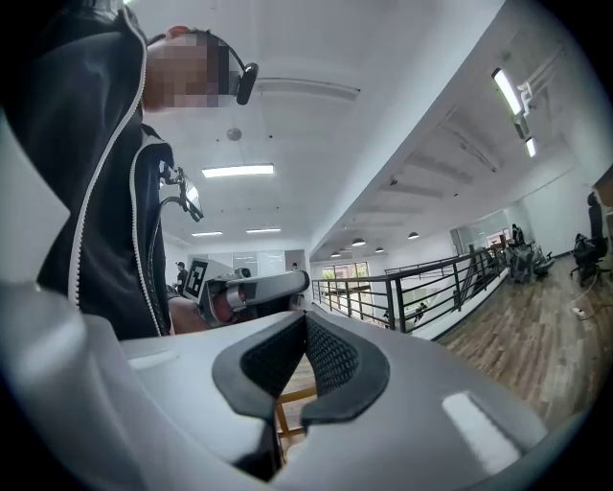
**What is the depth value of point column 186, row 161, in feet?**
Looks like 7.8 feet.

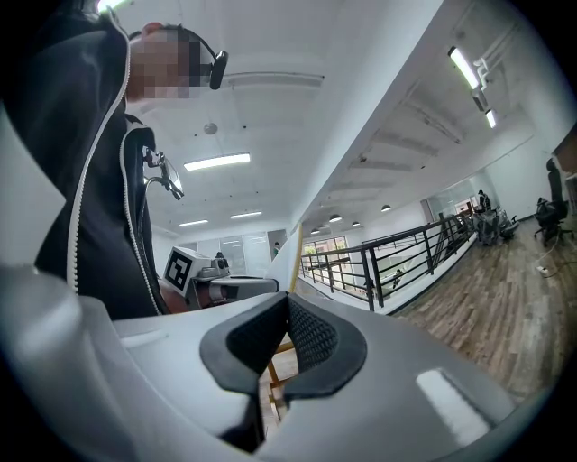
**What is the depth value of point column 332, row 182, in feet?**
Looks like 7.3 feet.

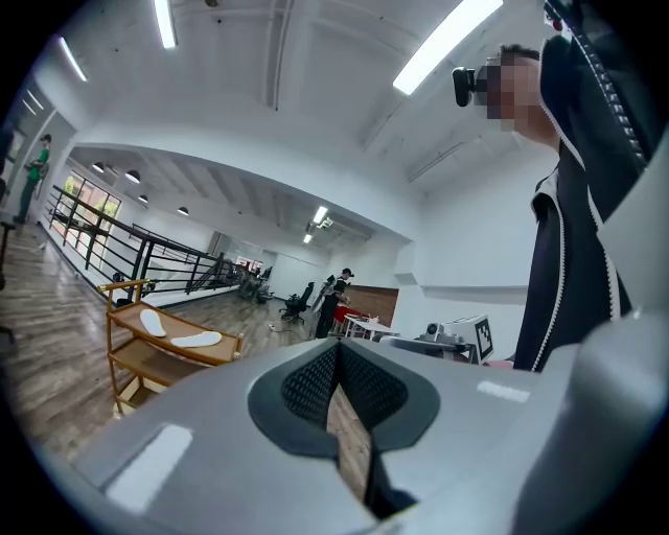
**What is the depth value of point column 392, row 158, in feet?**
Looks like 7.1 feet.

